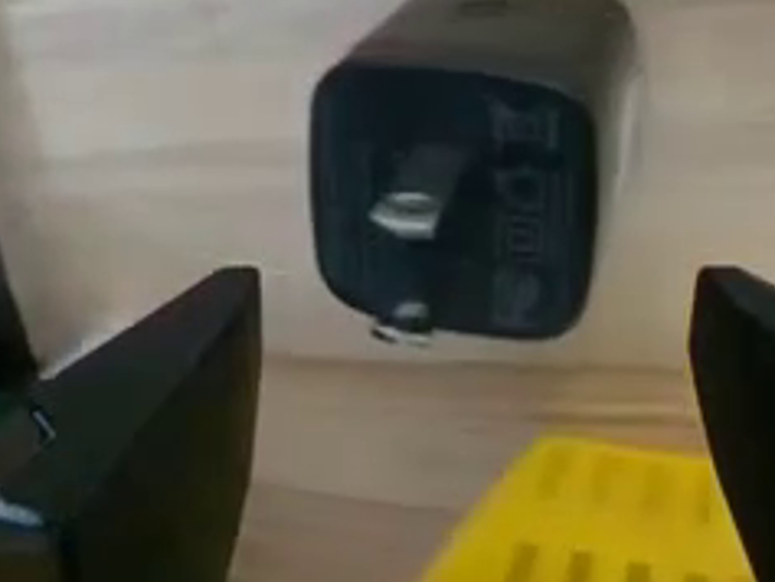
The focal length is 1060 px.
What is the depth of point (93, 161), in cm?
18.1
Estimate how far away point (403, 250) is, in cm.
12.1
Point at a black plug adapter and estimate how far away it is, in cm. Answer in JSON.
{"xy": [465, 112], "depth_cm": 11.3}
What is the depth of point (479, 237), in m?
0.118
